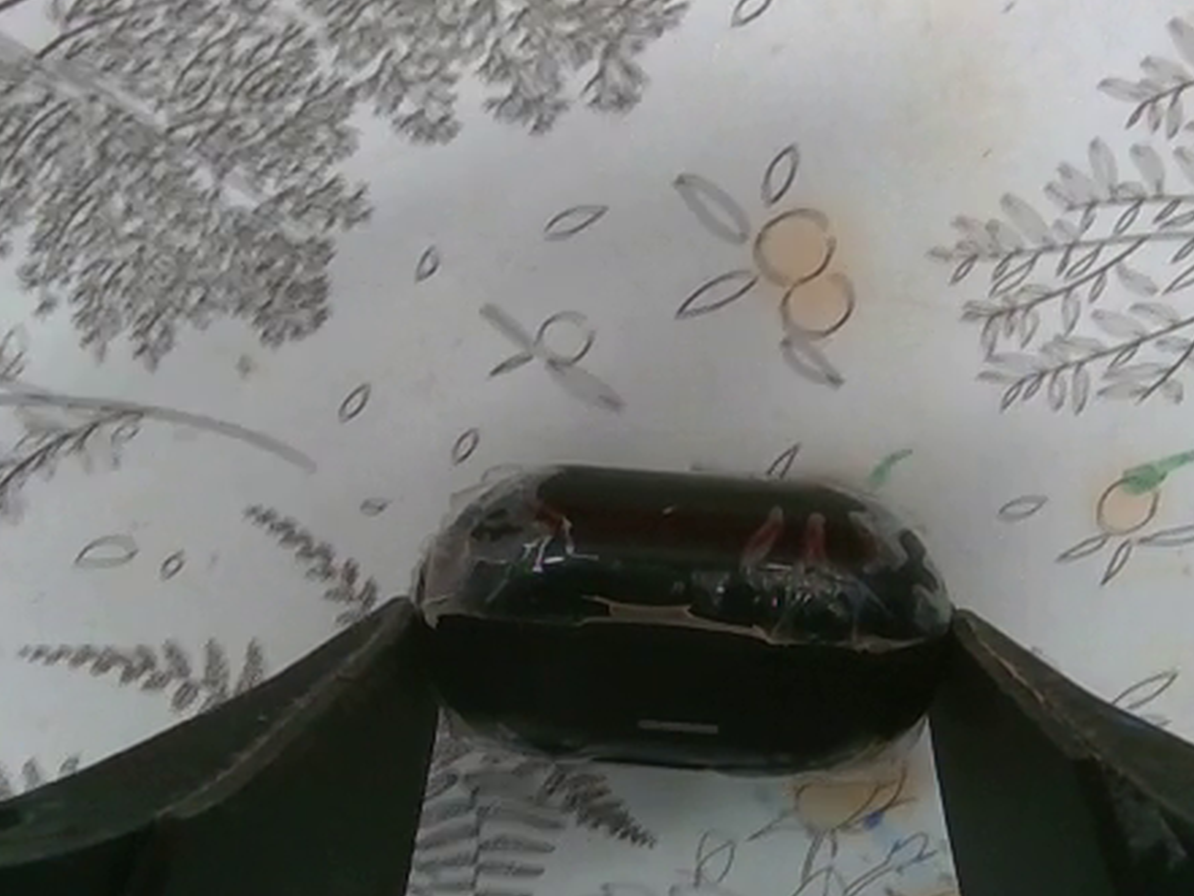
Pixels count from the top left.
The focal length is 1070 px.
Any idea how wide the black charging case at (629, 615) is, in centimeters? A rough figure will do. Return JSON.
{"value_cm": 3}

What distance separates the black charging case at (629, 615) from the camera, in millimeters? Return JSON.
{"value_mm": 121}

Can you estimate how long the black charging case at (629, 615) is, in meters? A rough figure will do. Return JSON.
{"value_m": 0.06}

